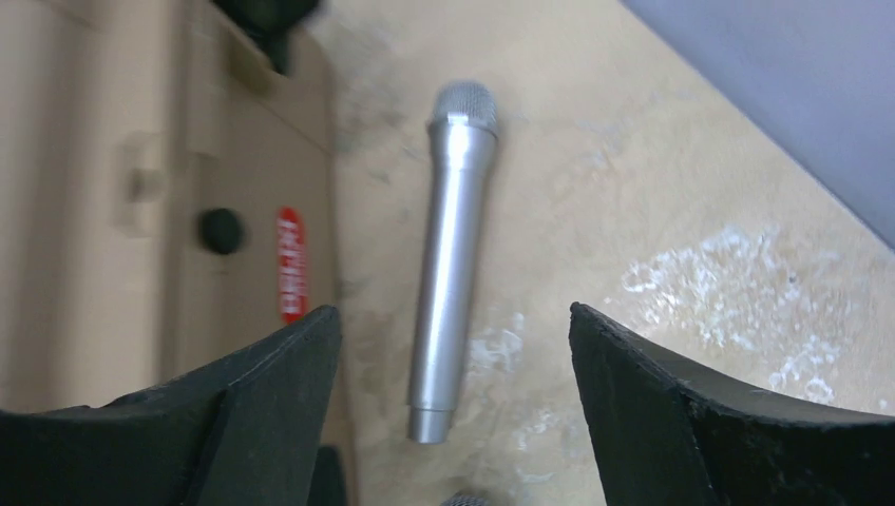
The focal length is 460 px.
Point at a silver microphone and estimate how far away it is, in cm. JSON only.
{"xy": [452, 264], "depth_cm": 29.8}
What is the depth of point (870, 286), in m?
0.245
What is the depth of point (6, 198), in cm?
14.9
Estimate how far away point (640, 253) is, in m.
0.286
